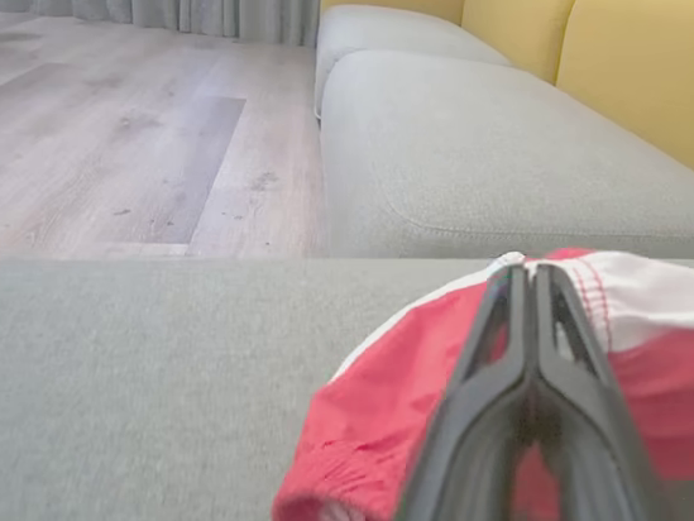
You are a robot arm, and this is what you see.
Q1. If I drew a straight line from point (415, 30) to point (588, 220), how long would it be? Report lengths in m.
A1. 1.509 m

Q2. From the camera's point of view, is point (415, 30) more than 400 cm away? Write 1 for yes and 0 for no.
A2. 0

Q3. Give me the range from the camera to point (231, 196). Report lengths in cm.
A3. 155.4 cm

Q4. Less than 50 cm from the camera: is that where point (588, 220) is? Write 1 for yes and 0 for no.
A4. 0

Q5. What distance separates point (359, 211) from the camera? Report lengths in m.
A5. 0.773 m

